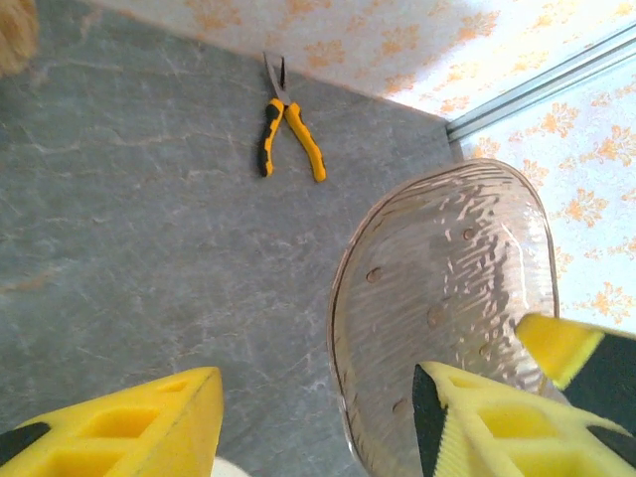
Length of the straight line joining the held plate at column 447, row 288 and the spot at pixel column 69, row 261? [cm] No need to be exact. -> 27 cm
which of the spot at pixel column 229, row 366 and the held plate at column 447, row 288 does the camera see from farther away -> the spot at pixel column 229, row 366
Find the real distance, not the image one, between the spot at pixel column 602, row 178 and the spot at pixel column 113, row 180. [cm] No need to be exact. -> 63 cm
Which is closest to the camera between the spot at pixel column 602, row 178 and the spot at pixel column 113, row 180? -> the spot at pixel column 113, row 180
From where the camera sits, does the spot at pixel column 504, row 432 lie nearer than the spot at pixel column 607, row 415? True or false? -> true
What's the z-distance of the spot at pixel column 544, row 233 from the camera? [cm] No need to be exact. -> 20 cm
